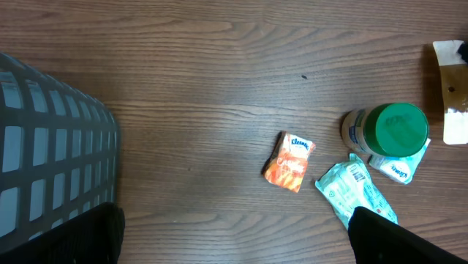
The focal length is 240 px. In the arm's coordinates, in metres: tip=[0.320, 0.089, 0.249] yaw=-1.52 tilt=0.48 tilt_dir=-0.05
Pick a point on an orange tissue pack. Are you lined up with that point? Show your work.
Orange tissue pack: pixel (287, 167)
Spot straight below the gripper: (225, 158)
Error right in the image: about 0.085 m
Error up in the image: about -0.009 m
Image right, in the arm's axes = (cos(yaw), sin(yaw)) = (cos(-1.52), sin(-1.52)) = (0.051, -0.999)
Image up, in the arm's axes = (-sin(yaw), cos(yaw)) = (0.999, 0.051)
Move = error right * image right + error up * image up = 0.085 * (0.051, -0.999) + (-0.009) * (0.999, 0.051) = (-0.005, -0.085) m
New position = tip + move = (0.320, 0.089) + (-0.005, -0.085) = (0.315, 0.004) m
Distance to move = sqrt((-0.005)^2 + (-0.085)^2) = 0.085 m
Lined up (within 0.02 m)? 0.085 >= 0.02, so no
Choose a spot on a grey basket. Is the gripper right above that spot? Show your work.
Grey basket: pixel (61, 130)
Spot straight below the gripper: (225, 158)
Error right in the image: about -0.136 m
Error up in the image: about 0.036 m
Image right, in the arm's axes = (cos(yaw), sin(yaw)) = (cos(-1.52), sin(-1.52)) = (0.051, -0.999)
Image up, in the arm's axes = (-sin(yaw), cos(yaw)) = (0.999, 0.051)
Move = error right * image right + error up * image up = -0.136 * (0.051, -0.999) + 0.036 * (0.999, 0.051) = (0.029, 0.138) m
New position = tip + move = (0.320, 0.089) + (0.029, 0.138) = (0.349, 0.227) m
Distance to move = sqrt(0.029^2 + 0.138^2) = 0.141 m
Lined up (within 0.02 m)? 0.141 >= 0.02, so no
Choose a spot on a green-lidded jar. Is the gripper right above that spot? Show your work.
Green-lidded jar: pixel (385, 128)
Spot straight below the gripper: (225, 158)
Error right in the image: about 0.187 m
Error up in the image: about 0.044 m
Image right, in the arm's axes = (cos(yaw), sin(yaw)) = (cos(-1.52), sin(-1.52)) = (0.051, -0.999)
Image up, in the arm's axes = (-sin(yaw), cos(yaw)) = (0.999, 0.051)
Move = error right * image right + error up * image up = 0.187 * (0.051, -0.999) + 0.044 * (0.999, 0.051) = (0.053, -0.185) m
New position = tip + move = (0.320, 0.089) + (0.053, -0.185) = (0.373, -0.096) m
Distance to move = sqrt(0.053^2 + (-0.185)^2) = 0.192 m
Lined up (within 0.02 m)? 0.192 >= 0.02, so no
